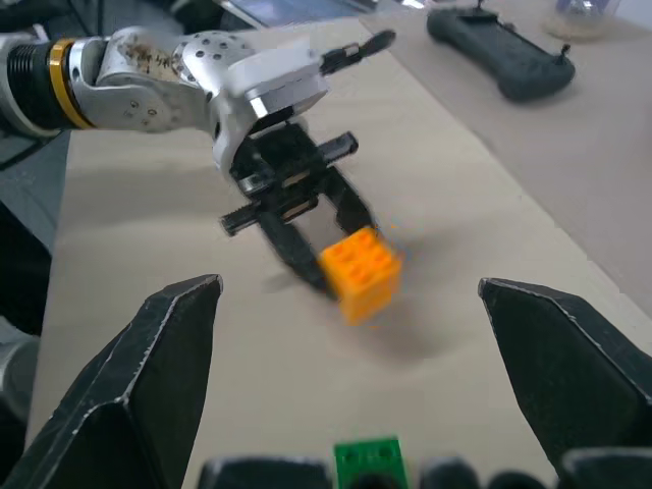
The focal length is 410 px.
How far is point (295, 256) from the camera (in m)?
0.224
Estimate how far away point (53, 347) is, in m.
0.248
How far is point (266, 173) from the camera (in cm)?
23.9
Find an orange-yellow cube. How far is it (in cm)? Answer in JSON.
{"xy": [361, 267], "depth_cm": 21.8}
